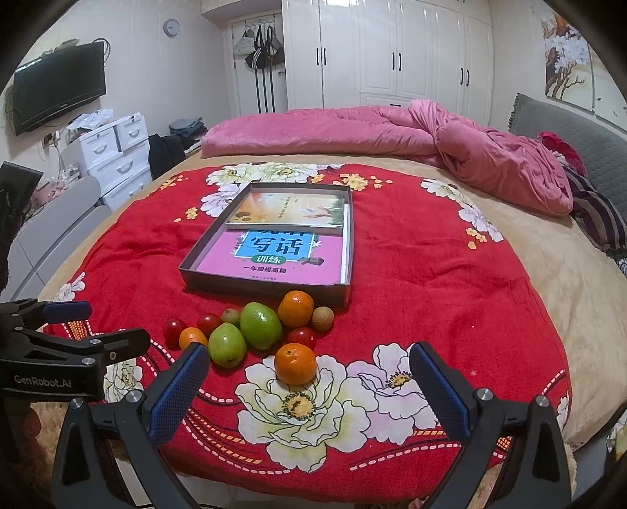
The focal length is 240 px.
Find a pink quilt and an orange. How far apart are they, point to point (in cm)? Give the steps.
Pink quilt: pixel (480, 150), depth ~ 49.0 cm
Orange: pixel (294, 311), depth ~ 25.1 cm
Offset in the image plane ~ 63.2 cm
Depth offset = 49.0 - 25.1 = 23.9 cm
Total distance = sqrt(offset in the image plane**2 + depth offset**2) = sqrt(63.2**2 + 23.9**2) = 67.6 cm
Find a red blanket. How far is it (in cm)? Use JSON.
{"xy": [436, 274], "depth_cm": 31.7}
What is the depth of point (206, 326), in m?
0.25
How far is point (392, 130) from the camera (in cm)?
72.6
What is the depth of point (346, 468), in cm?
15.8
